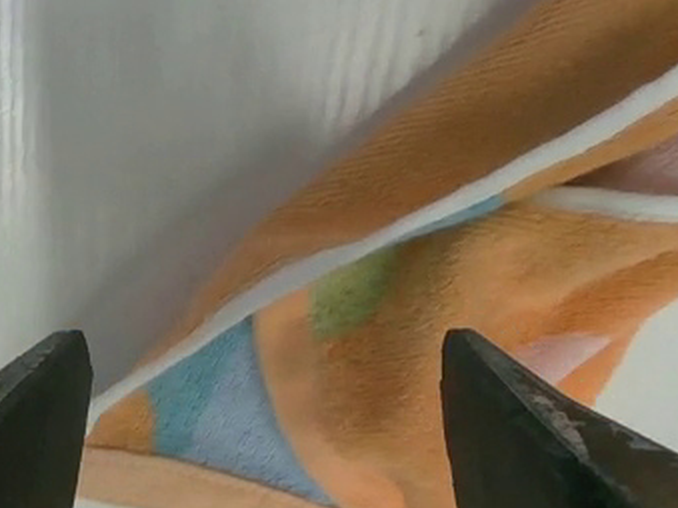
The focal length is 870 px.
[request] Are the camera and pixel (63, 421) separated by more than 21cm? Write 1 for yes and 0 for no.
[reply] 0
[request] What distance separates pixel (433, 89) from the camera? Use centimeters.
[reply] 18.3
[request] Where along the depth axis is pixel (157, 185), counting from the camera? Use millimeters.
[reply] 181
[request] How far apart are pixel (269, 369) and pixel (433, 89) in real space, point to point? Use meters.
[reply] 0.074
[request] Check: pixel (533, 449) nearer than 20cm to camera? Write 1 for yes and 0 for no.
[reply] 1
